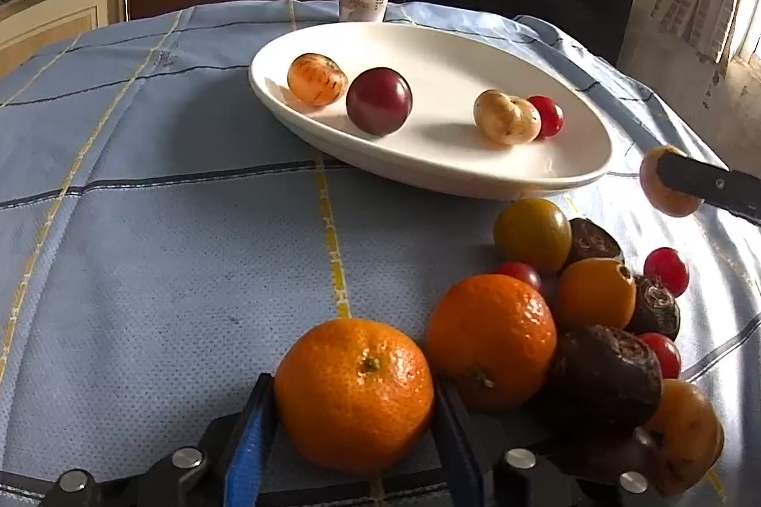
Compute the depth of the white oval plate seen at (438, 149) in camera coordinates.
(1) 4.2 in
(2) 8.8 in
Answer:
(2)
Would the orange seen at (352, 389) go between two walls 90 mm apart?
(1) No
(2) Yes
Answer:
(2)
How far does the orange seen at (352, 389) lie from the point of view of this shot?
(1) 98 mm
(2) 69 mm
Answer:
(1)
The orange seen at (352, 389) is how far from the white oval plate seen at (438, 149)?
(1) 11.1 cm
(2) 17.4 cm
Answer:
(2)
